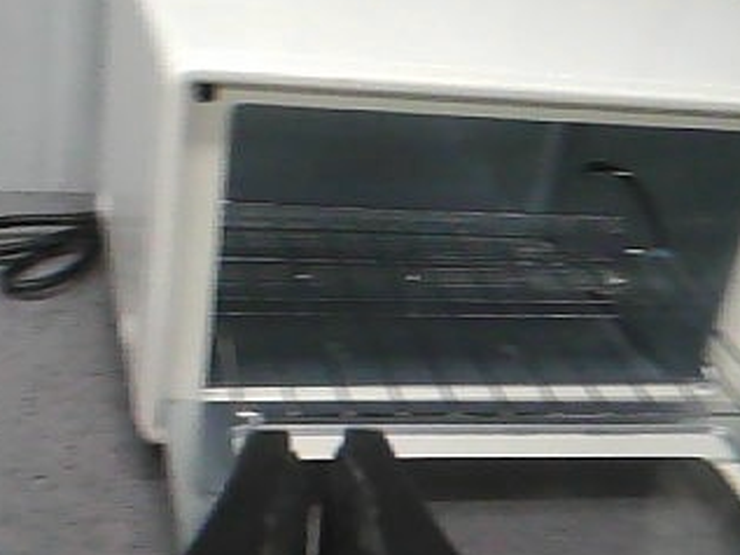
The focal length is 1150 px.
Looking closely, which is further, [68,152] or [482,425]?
[68,152]

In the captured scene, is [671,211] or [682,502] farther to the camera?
[671,211]

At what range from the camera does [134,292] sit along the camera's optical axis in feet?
1.702

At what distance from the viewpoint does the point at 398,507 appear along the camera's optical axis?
0.316 ft

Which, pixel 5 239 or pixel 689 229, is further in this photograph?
pixel 5 239

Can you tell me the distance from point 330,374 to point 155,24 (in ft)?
0.608

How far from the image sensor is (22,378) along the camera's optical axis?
571 mm

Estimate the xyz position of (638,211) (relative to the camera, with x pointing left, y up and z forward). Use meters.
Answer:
(-0.152, 0.038, 0.662)

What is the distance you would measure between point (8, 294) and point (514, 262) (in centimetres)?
28.9

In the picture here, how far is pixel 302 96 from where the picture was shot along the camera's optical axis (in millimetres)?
435

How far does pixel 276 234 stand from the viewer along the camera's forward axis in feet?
2.146

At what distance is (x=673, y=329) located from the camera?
0.622 meters

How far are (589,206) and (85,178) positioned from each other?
12.66 inches

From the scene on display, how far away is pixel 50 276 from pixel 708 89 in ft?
1.220

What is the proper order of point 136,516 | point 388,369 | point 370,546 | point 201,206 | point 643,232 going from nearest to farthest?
point 370,546 → point 201,206 → point 136,516 → point 388,369 → point 643,232

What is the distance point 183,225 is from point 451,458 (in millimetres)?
162

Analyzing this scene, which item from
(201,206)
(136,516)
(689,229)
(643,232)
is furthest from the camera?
(643,232)

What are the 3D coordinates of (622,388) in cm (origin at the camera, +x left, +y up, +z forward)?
(-12.2, -5.3, 57.4)

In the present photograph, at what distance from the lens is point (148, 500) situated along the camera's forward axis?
514 mm

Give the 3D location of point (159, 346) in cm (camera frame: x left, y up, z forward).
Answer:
(9.0, -2.9, 49.2)

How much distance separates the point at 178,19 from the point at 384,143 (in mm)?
246

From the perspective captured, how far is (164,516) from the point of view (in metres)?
0.508

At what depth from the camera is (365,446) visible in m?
0.109
